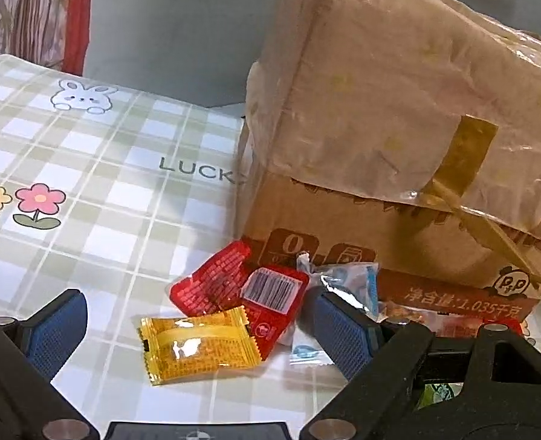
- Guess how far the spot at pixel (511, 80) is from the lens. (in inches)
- 9.0 in.
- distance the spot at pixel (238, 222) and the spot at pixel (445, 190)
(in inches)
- 6.1 in.
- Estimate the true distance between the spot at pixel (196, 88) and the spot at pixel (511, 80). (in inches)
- 53.1 in.
